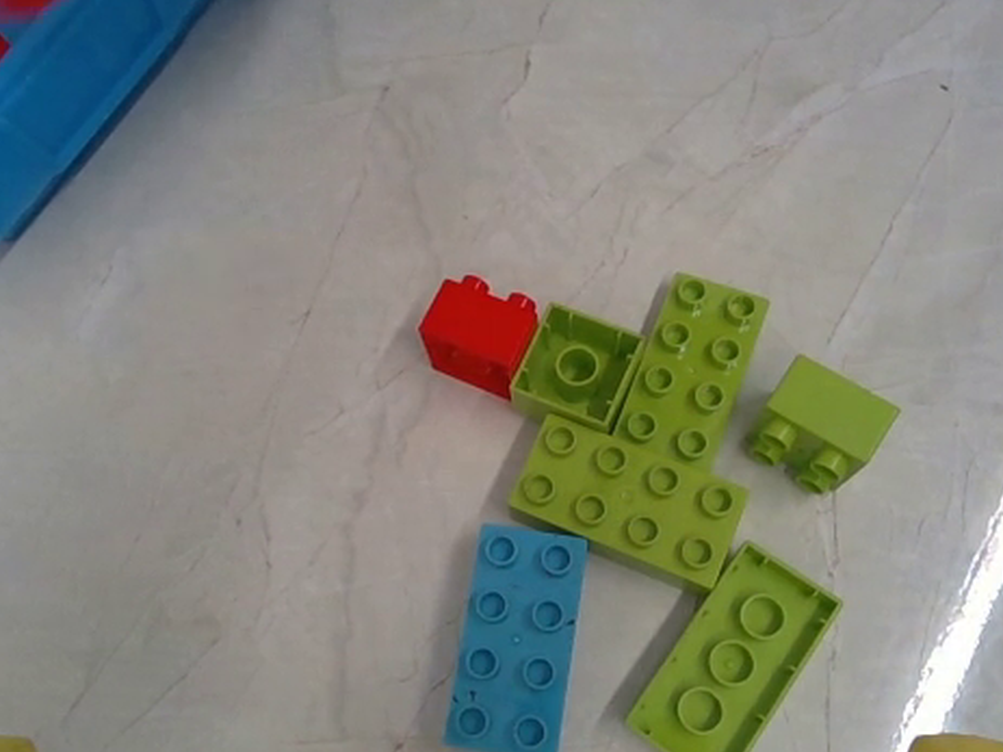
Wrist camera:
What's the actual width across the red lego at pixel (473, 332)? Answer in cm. 3.2 centimetres.
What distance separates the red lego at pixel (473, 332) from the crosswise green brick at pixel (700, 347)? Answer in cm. 7.3 centimetres.
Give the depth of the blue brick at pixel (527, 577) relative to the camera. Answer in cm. 24.5 centimetres.
